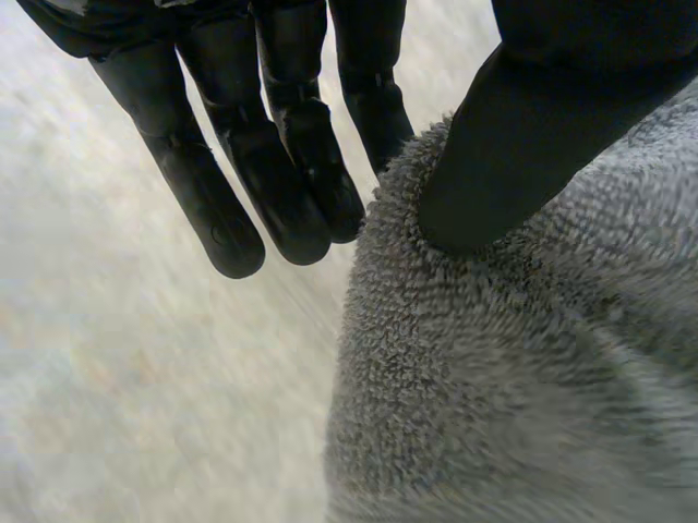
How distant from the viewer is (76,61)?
680mm

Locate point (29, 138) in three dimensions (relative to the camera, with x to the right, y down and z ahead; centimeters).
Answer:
(-48.0, -19.0, 63.6)

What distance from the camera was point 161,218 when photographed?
673 mm

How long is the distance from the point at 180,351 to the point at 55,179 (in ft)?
1.050

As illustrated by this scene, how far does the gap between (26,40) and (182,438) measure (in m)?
0.657

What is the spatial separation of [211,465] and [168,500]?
2.78 inches

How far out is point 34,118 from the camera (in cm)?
64.3

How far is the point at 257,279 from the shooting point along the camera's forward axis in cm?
69.9

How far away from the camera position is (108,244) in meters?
0.643

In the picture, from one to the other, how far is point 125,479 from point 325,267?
0.427 meters

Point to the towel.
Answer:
[513,371]

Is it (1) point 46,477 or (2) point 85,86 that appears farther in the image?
(2) point 85,86

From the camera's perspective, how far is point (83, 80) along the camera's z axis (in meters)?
0.675

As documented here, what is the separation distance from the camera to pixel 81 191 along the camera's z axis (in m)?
0.645

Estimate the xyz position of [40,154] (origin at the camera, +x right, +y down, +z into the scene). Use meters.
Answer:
(-0.465, -0.167, 0.637)

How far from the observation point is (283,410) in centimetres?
67.3
